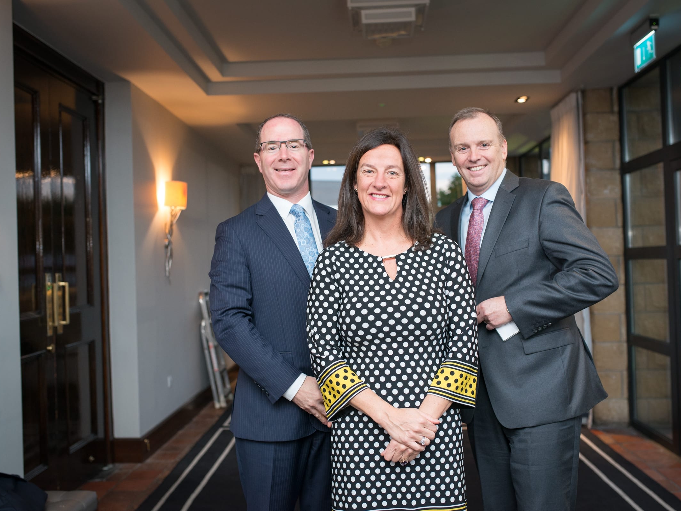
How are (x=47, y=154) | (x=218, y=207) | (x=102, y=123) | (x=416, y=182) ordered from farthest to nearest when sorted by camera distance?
1. (x=218, y=207)
2. (x=102, y=123)
3. (x=47, y=154)
4. (x=416, y=182)

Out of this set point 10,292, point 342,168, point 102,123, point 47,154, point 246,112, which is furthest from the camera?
point 342,168

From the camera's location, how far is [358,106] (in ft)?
17.1

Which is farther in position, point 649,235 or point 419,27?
point 649,235

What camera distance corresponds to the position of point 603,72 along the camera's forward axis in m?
4.41

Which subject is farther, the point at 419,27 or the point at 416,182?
the point at 419,27

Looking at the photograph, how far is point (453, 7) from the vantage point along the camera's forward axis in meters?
3.70

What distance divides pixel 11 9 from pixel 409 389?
278 centimetres

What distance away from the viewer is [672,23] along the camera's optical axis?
11.4ft

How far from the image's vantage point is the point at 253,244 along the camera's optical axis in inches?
73.3

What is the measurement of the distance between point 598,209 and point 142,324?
12.9ft

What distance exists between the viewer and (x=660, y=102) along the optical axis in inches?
166

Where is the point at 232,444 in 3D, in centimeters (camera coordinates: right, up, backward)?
(-88, -155, -459)

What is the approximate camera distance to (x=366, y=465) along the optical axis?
5.04 ft

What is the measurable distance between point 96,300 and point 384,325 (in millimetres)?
3165

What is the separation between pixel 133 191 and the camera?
4194 millimetres

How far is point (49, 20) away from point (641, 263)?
4583 millimetres

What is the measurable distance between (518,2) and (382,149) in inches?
103

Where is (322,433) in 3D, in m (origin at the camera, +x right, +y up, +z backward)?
(-0.06, -0.59, -1.85)

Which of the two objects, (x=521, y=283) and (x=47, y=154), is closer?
(x=521, y=283)

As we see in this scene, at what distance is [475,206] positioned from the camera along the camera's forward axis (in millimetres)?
2054

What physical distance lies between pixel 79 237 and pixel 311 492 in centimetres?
275

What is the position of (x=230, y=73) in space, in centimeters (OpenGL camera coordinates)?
(-92, 151, -464)
